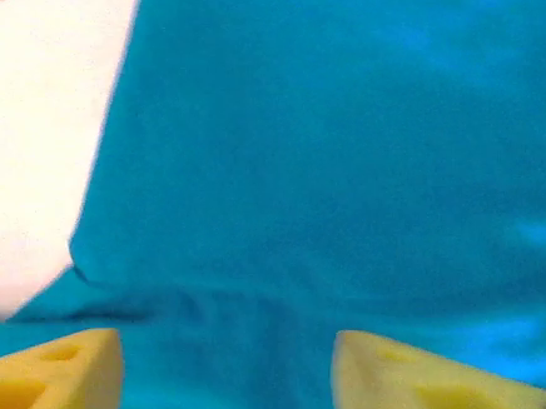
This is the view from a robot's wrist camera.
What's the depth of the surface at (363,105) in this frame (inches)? It's roughly 6 inches from the lens.
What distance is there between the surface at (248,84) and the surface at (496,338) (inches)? Roughly 4 inches in a straight line.
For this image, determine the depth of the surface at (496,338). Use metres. 0.15 metres or so.
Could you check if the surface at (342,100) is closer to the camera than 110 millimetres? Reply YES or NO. NO
